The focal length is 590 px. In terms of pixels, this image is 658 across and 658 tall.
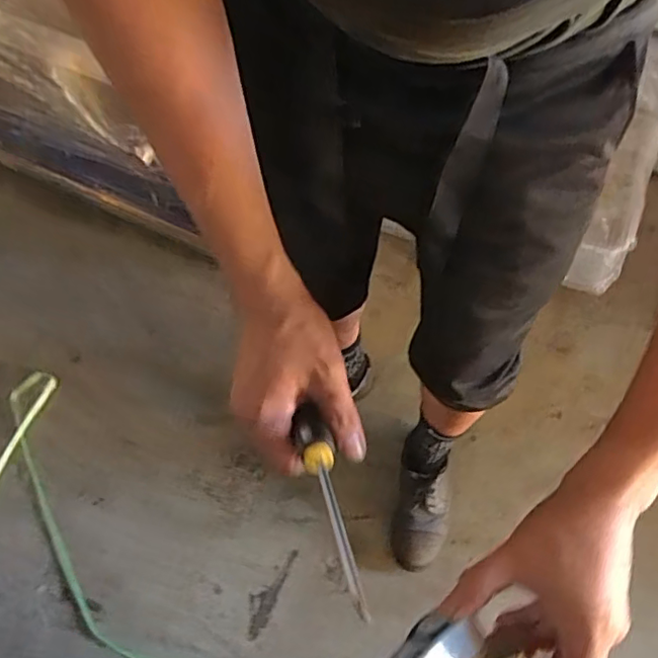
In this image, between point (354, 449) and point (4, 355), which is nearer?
point (354, 449)

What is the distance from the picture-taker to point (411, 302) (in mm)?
1416

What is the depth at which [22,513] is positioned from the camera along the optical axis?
1.169 metres

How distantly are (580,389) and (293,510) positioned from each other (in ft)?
2.187

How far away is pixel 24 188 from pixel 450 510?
1326mm

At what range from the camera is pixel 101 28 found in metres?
0.372

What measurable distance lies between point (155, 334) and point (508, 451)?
845 mm

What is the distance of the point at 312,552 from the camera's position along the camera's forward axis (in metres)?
1.116

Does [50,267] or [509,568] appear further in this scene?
[50,267]

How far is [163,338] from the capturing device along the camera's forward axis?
4.641ft

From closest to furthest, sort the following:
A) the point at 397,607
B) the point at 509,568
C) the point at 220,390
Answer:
the point at 509,568
the point at 397,607
the point at 220,390

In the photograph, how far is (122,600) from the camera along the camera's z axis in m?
1.082

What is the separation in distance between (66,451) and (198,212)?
3.349 ft

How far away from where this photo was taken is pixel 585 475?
1.182 feet

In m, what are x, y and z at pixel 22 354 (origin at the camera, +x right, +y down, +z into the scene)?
(-0.695, 0.073, 1.396)

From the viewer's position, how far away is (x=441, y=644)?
1.095 feet

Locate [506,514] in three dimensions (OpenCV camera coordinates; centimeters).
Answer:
(36.0, 37.9, 113.5)

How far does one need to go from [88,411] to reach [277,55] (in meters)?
0.999

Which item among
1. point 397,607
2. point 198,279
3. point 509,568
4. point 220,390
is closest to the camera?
point 509,568

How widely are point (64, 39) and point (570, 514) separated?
1.113 metres

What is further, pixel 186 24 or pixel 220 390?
pixel 220 390

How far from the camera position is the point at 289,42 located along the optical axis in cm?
52.4

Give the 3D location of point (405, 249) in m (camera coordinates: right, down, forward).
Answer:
(0.181, -0.171, 1.440)
